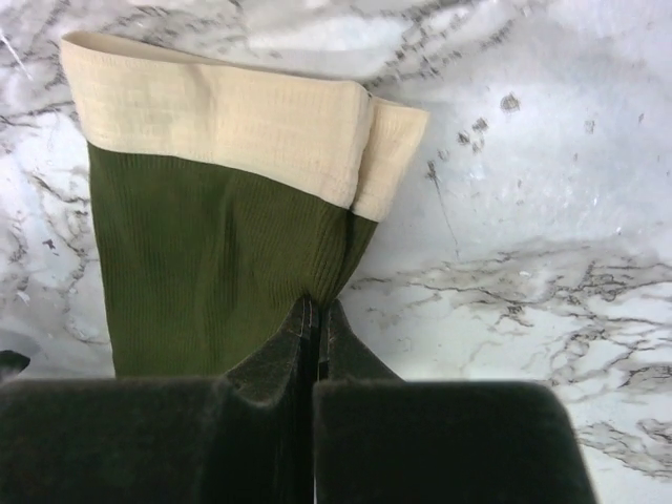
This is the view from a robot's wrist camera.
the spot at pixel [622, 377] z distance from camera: 18.6 cm.
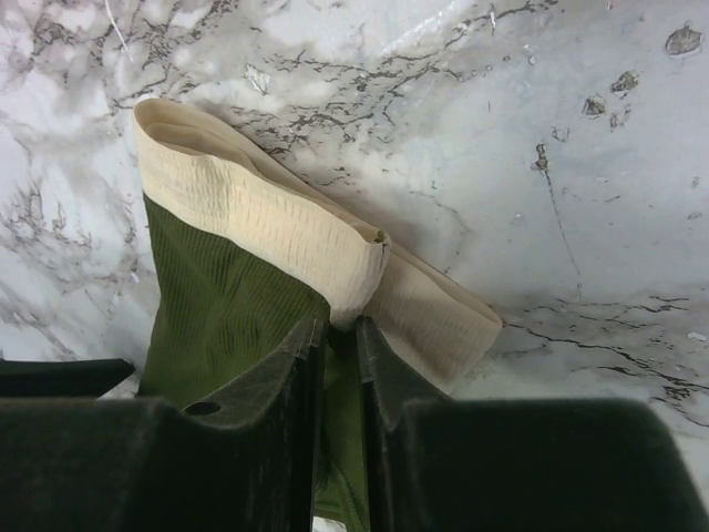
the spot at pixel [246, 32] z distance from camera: 14.6 cm.
